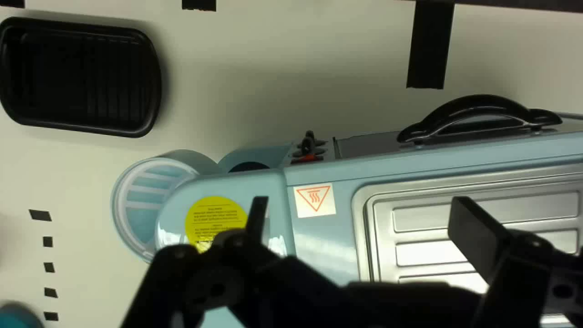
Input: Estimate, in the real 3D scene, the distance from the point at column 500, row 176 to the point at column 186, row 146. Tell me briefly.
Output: About 41.9 cm.
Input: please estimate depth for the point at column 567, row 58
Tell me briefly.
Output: Estimated at 43.8 cm.
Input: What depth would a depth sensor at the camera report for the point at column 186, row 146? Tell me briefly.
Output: Estimated at 52.4 cm.
